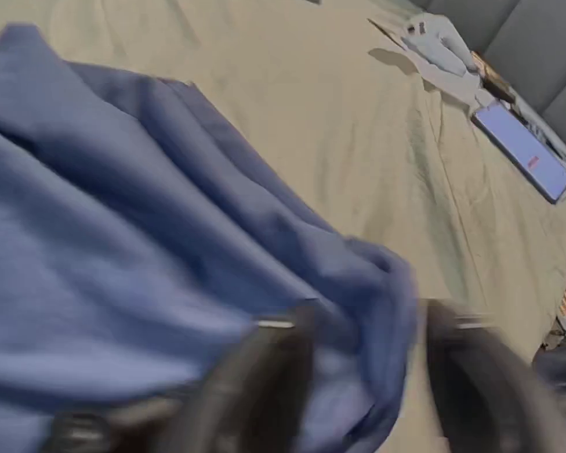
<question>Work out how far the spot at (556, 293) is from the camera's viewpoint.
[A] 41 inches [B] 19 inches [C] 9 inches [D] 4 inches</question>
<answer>C</answer>
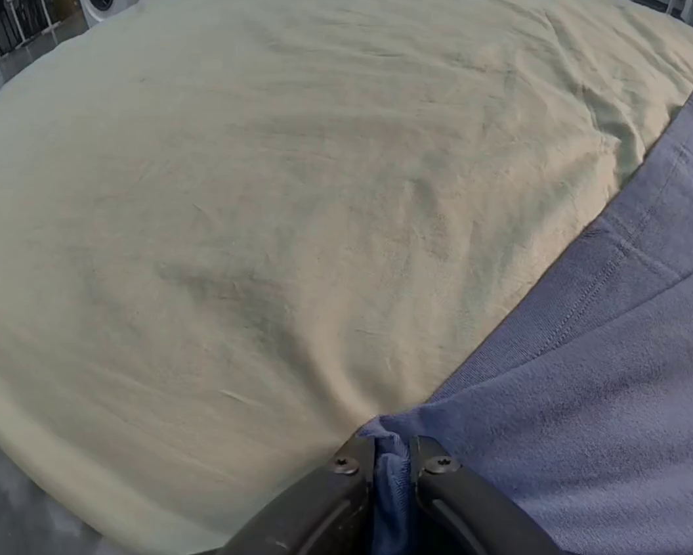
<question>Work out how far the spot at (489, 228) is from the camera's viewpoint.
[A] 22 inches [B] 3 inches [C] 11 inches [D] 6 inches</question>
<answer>D</answer>
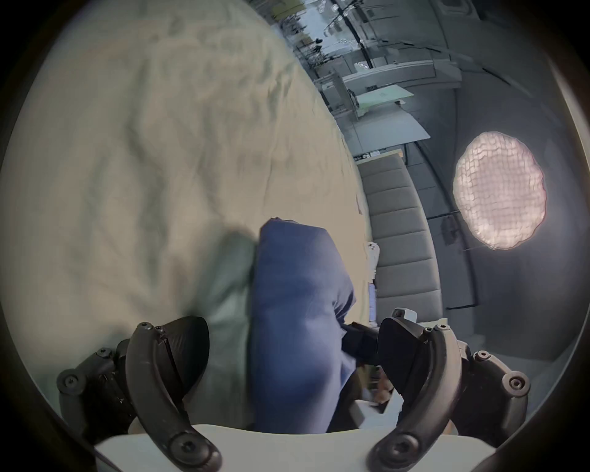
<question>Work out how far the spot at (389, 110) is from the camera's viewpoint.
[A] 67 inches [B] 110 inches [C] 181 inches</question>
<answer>B</answer>
